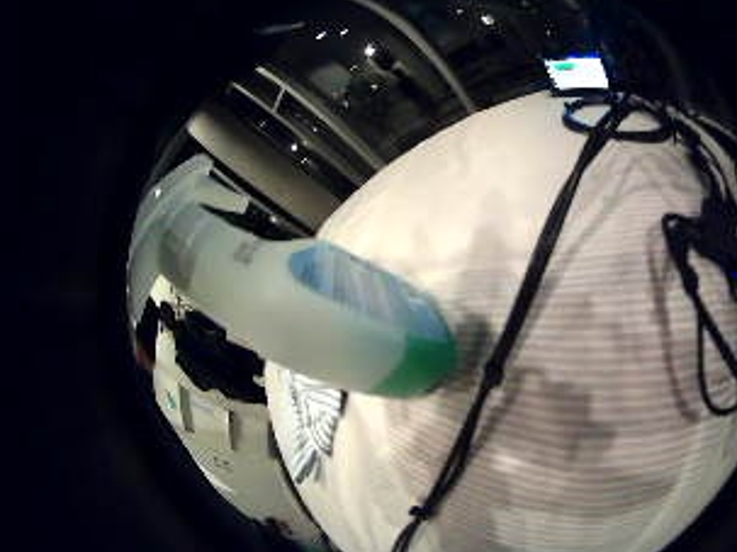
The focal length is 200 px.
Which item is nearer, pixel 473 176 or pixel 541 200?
pixel 541 200

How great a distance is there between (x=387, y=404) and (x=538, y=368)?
0.13 metres

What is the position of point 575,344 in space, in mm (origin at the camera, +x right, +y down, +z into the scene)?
(112, 42, 64)

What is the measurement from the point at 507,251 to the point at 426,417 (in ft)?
0.47

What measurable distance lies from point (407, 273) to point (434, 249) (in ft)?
0.13

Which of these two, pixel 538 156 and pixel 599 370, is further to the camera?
pixel 538 156

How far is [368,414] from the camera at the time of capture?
16.9 cm

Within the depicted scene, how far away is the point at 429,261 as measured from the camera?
0.648ft

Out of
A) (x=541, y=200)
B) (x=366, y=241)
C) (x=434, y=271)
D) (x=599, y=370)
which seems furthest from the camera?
(x=366, y=241)

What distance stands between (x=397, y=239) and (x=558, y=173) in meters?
0.22

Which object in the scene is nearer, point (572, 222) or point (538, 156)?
point (572, 222)

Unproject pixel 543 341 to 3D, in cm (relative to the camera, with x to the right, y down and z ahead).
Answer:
(10.1, 4.2, 8.2)

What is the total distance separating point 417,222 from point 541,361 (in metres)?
0.22

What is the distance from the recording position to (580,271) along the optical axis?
75 mm

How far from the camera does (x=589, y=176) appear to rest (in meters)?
0.08

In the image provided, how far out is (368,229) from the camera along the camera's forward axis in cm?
39.0

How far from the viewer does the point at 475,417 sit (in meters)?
0.09

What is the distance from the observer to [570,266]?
8.2 cm

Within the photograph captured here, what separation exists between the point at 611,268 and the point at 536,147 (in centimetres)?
18.2

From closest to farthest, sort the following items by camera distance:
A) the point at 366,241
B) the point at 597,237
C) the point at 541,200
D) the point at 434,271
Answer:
1. the point at 597,237
2. the point at 541,200
3. the point at 434,271
4. the point at 366,241

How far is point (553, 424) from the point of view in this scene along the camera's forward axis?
5.4 cm

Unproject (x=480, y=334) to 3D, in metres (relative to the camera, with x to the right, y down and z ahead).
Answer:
(0.075, 0.042, 0.119)

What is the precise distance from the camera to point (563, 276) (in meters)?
0.09
